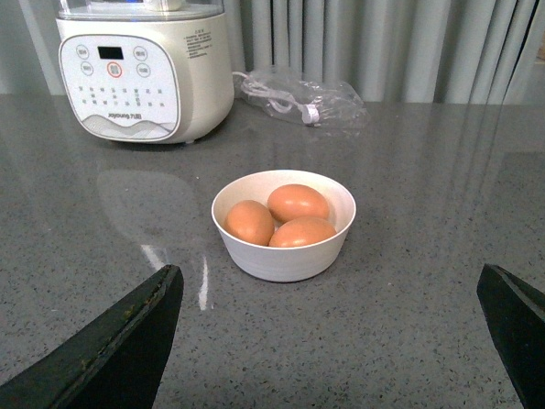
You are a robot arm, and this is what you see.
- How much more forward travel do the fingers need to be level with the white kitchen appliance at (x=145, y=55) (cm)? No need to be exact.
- Around 37 centimeters forward.
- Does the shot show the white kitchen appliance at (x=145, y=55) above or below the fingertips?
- In the shot, the white kitchen appliance at (x=145, y=55) is above the fingertips.
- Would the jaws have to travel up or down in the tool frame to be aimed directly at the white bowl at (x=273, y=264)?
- Move down.
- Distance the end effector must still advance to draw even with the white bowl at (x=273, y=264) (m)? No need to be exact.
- Approximately 0.13 meters.
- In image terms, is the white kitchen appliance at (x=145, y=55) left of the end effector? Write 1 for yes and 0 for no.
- 1
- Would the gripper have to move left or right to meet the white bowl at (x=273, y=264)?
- Going by the photo, left.
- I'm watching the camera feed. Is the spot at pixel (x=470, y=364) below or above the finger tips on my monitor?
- The spot at pixel (x=470, y=364) appears below the finger tips in the picture.
